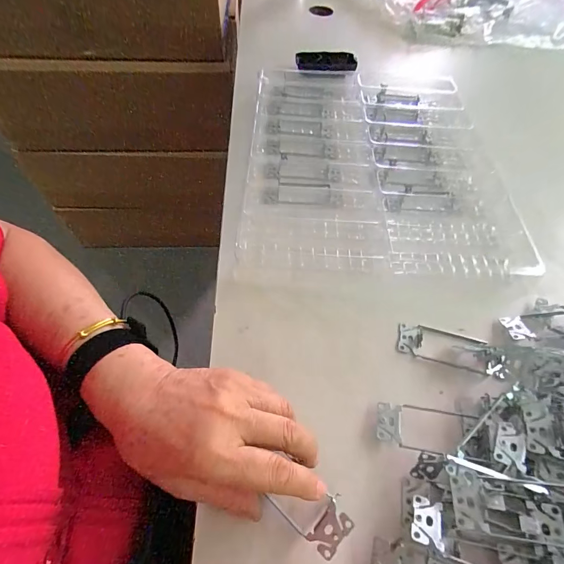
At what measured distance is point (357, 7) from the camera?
791 millimetres

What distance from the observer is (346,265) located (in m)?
0.384

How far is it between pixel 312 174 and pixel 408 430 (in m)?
0.337

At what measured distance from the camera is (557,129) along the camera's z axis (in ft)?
2.077

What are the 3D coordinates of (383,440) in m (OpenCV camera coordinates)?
(0.087, 0.135, 0.286)

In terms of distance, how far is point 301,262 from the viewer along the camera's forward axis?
0.389 m

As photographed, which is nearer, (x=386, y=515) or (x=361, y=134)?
(x=386, y=515)

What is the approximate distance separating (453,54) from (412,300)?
2.006ft

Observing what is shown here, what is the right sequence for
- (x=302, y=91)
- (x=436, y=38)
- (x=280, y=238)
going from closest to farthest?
(x=280, y=238) < (x=302, y=91) < (x=436, y=38)

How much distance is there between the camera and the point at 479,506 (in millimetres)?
240

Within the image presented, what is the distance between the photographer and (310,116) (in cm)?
53.2

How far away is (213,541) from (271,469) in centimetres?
9.2

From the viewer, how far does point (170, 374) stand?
0.827ft

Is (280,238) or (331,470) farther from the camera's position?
(280,238)

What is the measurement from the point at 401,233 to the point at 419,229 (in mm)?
25

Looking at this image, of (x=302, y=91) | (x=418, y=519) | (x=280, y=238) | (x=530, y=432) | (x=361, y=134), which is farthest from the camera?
(x=302, y=91)

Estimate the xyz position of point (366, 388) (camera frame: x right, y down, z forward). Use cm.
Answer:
(7.9, 9.9, 31.2)

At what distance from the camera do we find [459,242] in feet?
1.326

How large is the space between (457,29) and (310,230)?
0.672 meters

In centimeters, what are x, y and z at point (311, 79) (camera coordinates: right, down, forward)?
(5.1, -35.4, 58.4)

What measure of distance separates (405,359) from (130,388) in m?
0.249

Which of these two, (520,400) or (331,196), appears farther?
(331,196)

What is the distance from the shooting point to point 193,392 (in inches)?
9.22
